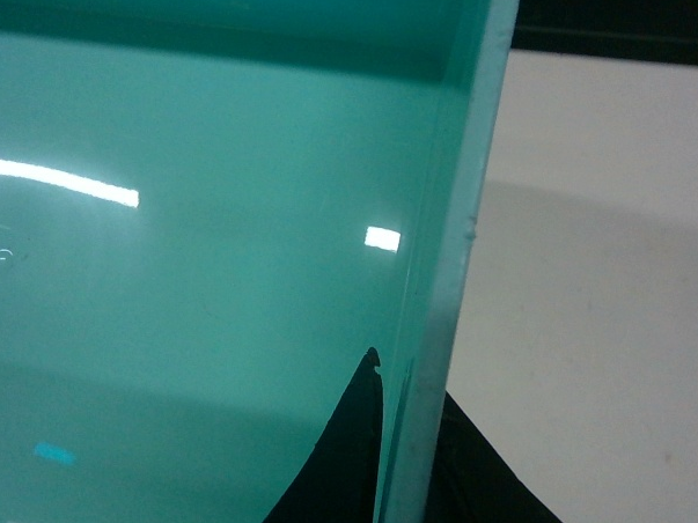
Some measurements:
I need the actual distance from the spot at <536, 368> to the box at <207, 269>, not the on-screen one. (in centimetres) -> 14.9 cm
If I'm looking through this camera, how far away is the box at <207, 269>? (in centimetres) -> 16.7 cm
I need to know if the spot at <199, 31> is closer than 9 cm to the camera. -> No
Camera distance of the spot at <627, 117>? (in centimetres) -> 25.9 cm
